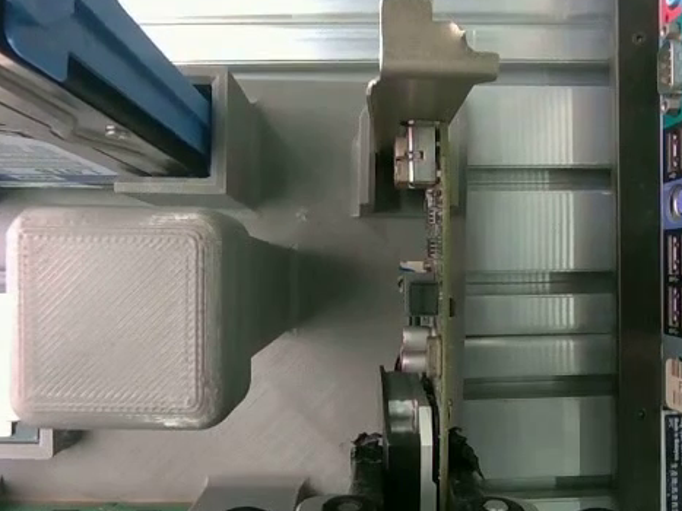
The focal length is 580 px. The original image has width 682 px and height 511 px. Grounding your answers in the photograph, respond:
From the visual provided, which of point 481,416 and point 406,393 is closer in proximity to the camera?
point 406,393

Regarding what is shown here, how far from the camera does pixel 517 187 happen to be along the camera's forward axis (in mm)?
216

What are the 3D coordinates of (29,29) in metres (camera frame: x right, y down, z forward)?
(-0.045, -0.033, 0.089)

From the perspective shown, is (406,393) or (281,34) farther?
(281,34)

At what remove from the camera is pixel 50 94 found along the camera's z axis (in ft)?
0.34

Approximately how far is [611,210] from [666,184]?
0.080ft

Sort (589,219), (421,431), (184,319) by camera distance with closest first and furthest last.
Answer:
(184,319), (421,431), (589,219)

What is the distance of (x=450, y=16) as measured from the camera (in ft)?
0.72

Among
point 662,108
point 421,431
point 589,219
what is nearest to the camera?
point 421,431

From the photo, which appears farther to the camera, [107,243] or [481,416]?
[481,416]

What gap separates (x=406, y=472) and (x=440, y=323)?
1.46 inches

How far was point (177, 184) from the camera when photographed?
17.7 cm

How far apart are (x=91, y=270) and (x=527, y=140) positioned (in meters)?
0.18

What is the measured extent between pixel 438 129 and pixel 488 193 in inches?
3.29

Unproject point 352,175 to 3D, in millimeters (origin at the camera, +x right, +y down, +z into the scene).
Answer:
(5, -29, 215)

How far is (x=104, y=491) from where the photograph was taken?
214 mm

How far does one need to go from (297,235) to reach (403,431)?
0.327ft

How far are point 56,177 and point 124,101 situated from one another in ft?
0.25

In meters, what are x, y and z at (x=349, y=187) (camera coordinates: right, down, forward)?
(0.004, -0.025, 0.215)

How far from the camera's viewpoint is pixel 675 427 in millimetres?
193

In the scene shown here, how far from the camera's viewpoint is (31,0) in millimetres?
85

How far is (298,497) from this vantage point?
203 millimetres

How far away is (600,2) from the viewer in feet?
0.70
